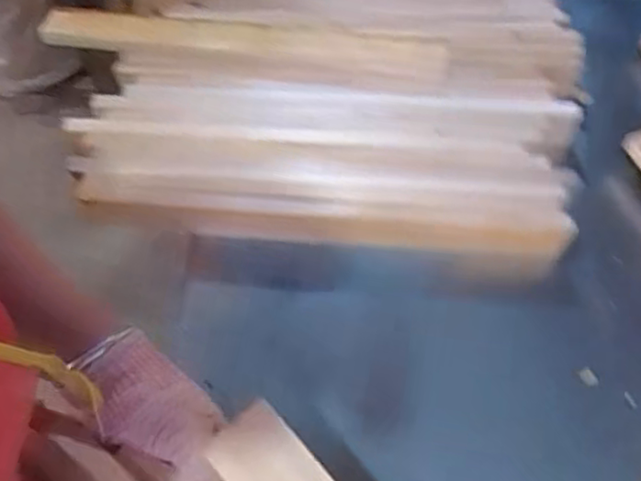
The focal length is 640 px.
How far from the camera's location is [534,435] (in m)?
0.568

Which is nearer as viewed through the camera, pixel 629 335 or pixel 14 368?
pixel 14 368

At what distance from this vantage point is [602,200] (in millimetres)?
671

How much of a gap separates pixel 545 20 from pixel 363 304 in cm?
44.6

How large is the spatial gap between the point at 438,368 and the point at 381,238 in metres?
0.145

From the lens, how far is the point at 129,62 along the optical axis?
764 mm

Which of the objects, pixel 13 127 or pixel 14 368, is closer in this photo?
pixel 14 368

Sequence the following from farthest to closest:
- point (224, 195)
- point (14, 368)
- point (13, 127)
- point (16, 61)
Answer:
point (13, 127)
point (16, 61)
point (224, 195)
point (14, 368)

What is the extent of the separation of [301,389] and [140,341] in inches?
7.66

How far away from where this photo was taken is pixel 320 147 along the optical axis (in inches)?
27.49

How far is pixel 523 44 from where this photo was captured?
0.776 m

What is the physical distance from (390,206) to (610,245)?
228mm

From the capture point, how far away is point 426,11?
797 mm

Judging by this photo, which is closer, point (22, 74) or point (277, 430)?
point (277, 430)

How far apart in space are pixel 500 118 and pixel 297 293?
300 mm

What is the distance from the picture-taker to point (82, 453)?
42.6 centimetres

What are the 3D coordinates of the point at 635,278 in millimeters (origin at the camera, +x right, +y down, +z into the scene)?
(319, 39, 649)

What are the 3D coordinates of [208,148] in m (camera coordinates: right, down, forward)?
(-0.125, -0.103, 0.714)

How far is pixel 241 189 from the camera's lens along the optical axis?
676 mm

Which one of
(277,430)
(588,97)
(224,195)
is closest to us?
(277,430)

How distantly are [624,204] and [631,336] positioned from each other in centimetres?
14.3

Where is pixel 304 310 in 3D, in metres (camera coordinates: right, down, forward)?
(-0.016, 0.071, 0.644)

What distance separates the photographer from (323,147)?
69.9 centimetres
